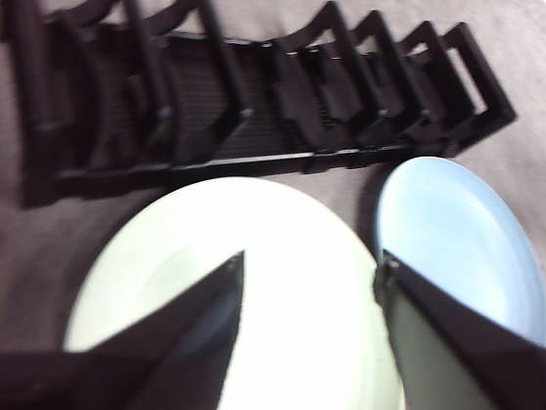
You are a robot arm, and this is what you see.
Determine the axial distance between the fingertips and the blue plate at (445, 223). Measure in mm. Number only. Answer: 276
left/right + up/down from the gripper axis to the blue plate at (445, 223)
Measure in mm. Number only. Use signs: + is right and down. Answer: (125, 120)
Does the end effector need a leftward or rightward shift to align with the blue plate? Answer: right
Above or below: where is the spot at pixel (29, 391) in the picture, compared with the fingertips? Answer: below
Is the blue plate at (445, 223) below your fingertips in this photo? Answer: no
